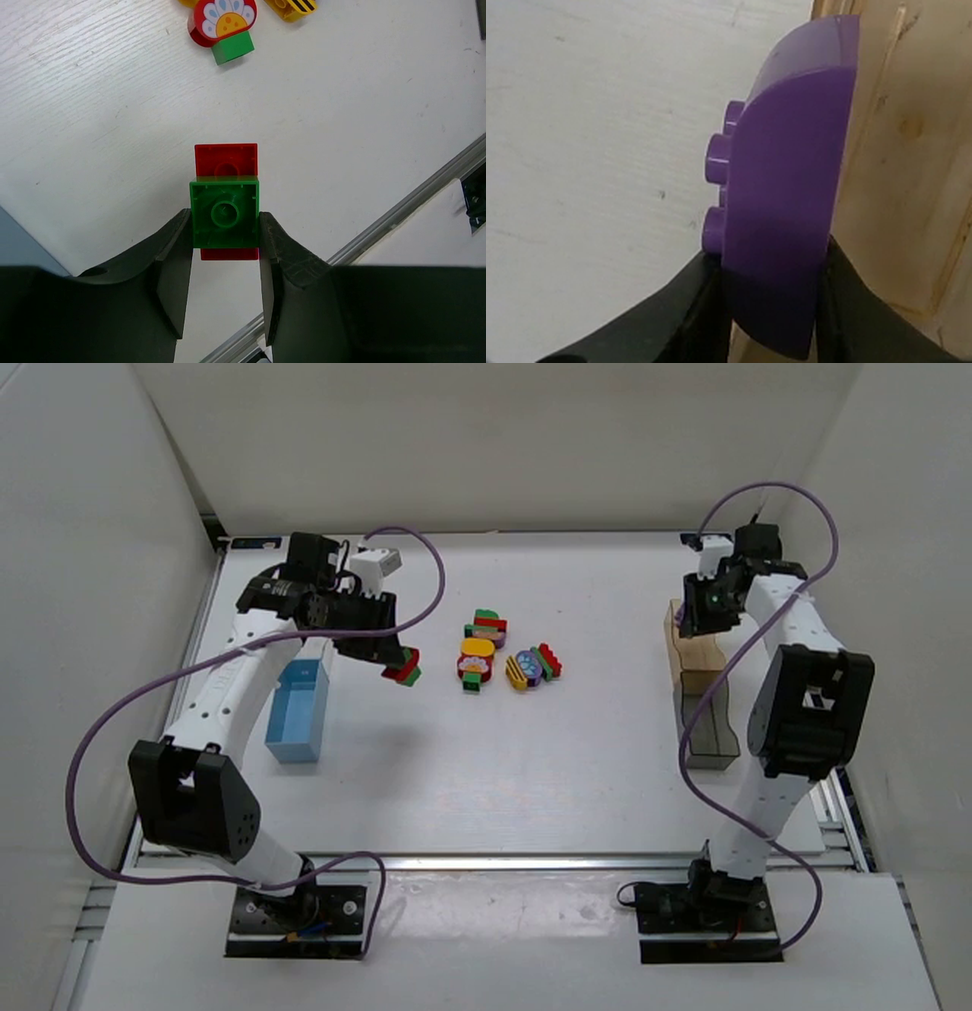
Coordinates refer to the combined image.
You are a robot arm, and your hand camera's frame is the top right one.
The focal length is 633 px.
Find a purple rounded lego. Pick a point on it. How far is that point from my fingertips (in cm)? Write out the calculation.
Where the fingertips would meet: pixel (774, 248), depth ≈ 14.9 cm
Purple rounded lego: pixel (789, 169), depth ≈ 11.3 cm
Ahead = object depth − fingertip depth = 11.3 − 14.9 = -3.6 cm
Right of the fingertips ≈ 0.4 cm
Down from the fingertips ≈ -1.8 cm
Total distance = √(ahead² + right² + down²) = √((-3.6)² + 0.4² + (-1.8)²) = 4.0 cm
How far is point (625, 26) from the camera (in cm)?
22.4
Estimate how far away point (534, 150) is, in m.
0.244
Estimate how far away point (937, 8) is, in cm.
20.9
